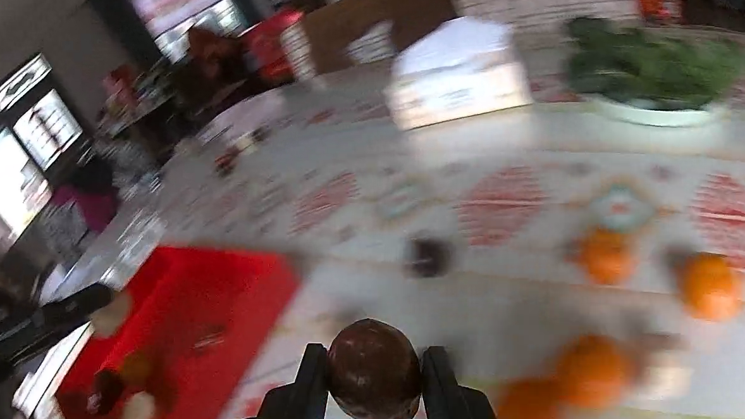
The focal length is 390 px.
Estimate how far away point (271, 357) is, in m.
0.270
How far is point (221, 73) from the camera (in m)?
3.268
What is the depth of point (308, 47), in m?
0.951
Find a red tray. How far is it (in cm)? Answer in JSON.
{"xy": [200, 287], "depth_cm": 37.0}
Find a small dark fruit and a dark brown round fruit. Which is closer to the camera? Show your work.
Small dark fruit: at (428, 256), depth ≈ 24.9 cm
Dark brown round fruit: at (375, 382), depth ≈ 10.3 cm
Comparison: 10.3 < 24.9
Closer: dark brown round fruit
